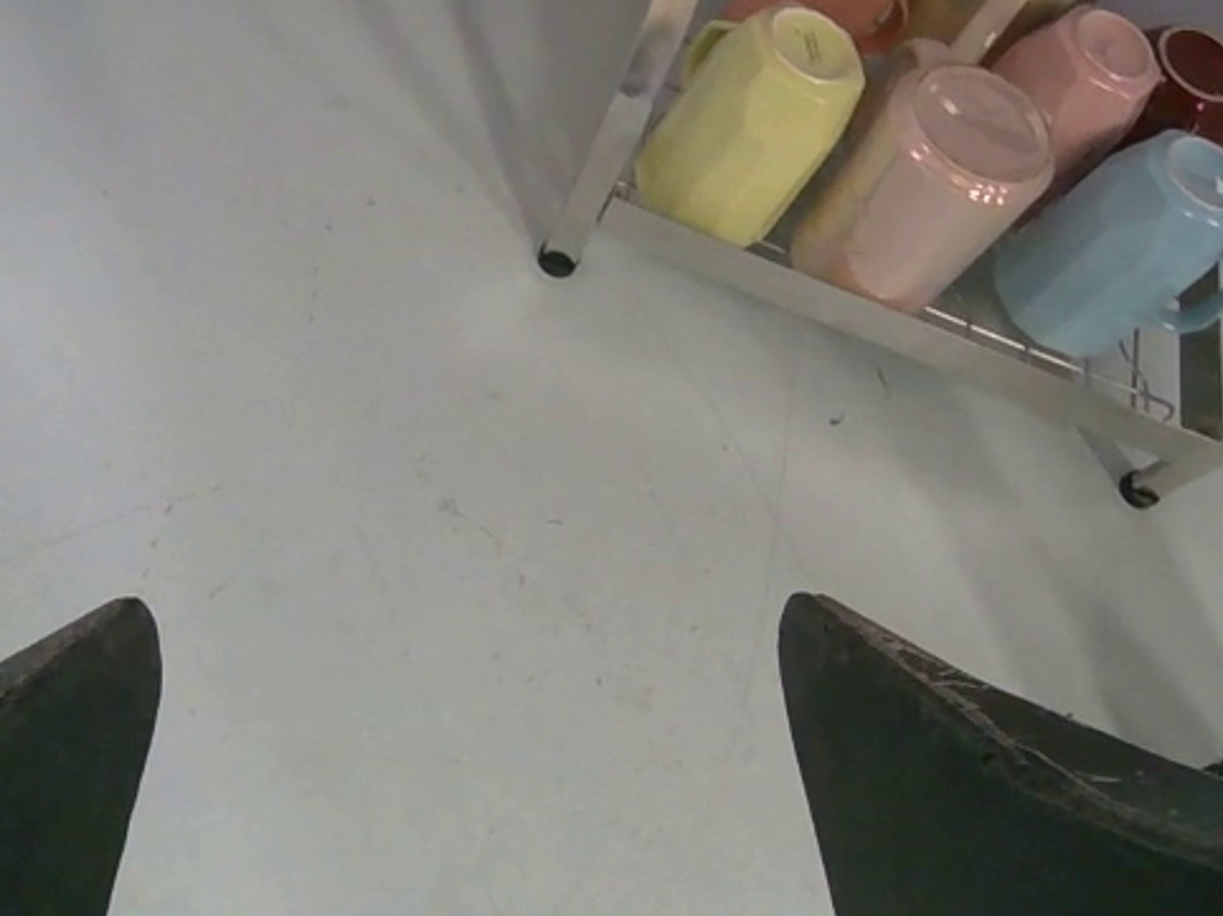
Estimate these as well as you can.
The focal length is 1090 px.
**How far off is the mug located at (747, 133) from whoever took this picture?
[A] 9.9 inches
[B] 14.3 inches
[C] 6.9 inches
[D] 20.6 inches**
[D] 20.6 inches

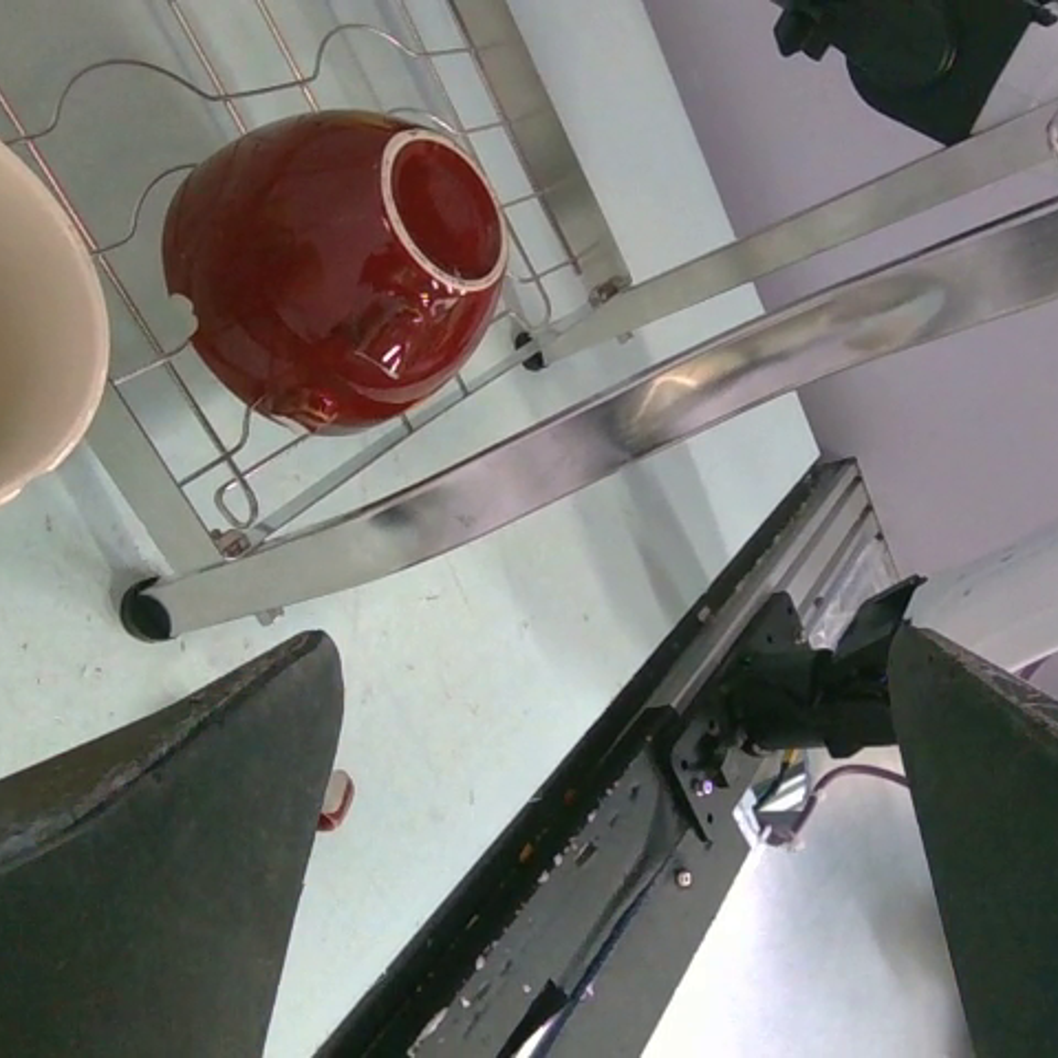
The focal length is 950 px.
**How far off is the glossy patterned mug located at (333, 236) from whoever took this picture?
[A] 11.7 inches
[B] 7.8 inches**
[A] 11.7 inches

